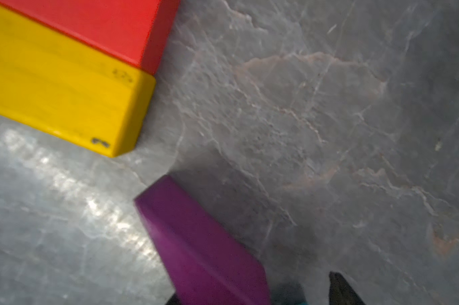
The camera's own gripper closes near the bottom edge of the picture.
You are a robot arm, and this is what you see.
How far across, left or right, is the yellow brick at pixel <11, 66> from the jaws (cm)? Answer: 7.3 cm left
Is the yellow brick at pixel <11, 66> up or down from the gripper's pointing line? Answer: up
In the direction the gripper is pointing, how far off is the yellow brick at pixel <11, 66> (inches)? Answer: 0.3 in
